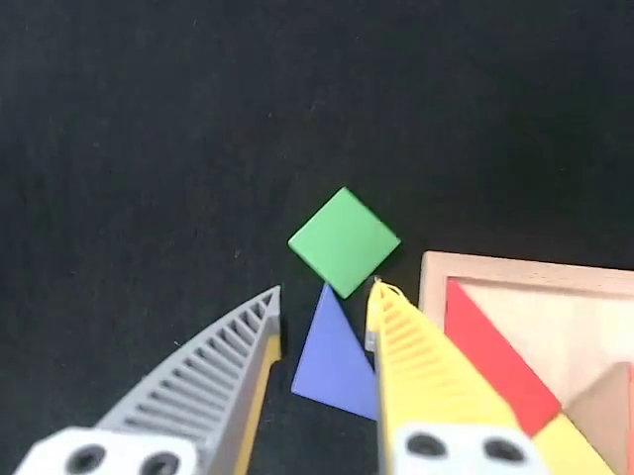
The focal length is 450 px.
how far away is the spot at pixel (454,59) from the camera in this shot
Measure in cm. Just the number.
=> 20.7
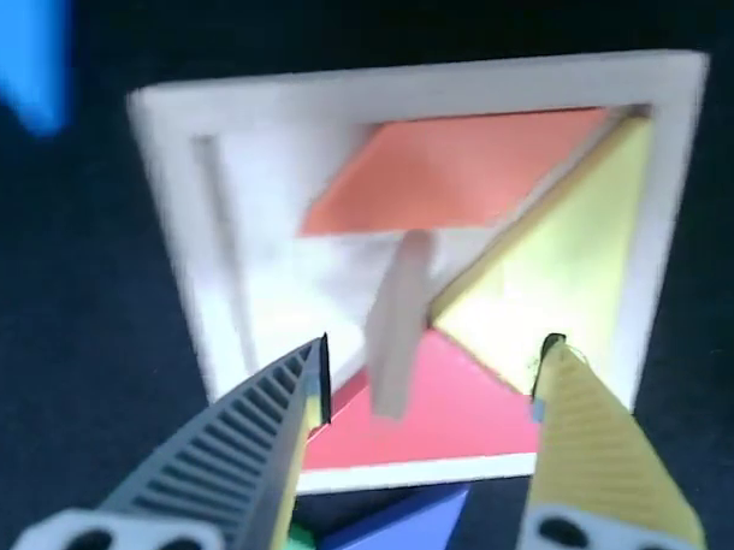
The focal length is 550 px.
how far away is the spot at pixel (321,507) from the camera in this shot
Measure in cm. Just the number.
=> 17.8
